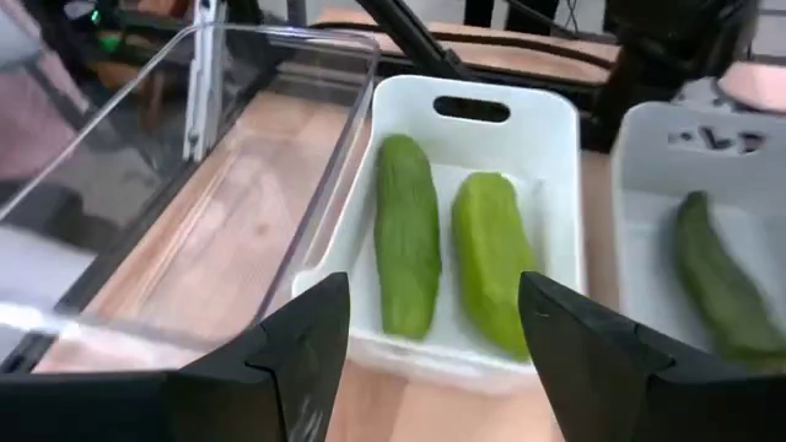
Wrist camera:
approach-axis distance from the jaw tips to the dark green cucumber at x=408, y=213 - 154mm
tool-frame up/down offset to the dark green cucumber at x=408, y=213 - 31mm down
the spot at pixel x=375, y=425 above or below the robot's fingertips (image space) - below
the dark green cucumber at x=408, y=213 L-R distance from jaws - 5mm left
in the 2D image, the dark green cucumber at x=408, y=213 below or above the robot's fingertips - above
